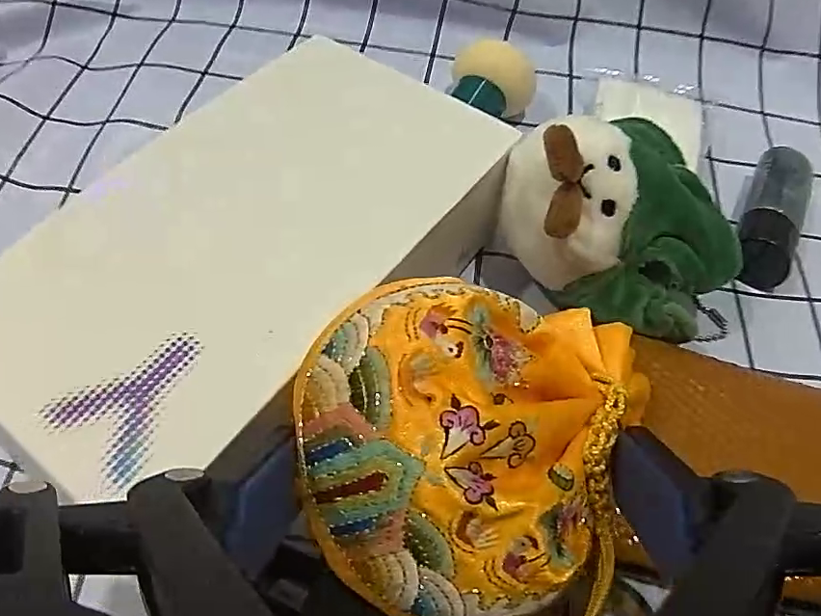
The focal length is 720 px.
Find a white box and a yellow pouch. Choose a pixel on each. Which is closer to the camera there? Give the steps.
White box: pixel (151, 320), depth: about 17.2 cm
Yellow pouch: pixel (457, 425), depth: about 13.7 cm
Comparison: 13.7 < 17.2
Answer: yellow pouch
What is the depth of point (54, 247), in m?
0.180
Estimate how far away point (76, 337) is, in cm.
16.4
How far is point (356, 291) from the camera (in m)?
0.190
